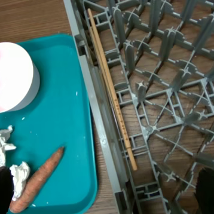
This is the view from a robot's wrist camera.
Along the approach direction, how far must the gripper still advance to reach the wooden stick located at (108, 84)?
About 21.3 cm, forward only.
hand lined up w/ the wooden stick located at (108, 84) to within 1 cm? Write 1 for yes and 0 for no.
0
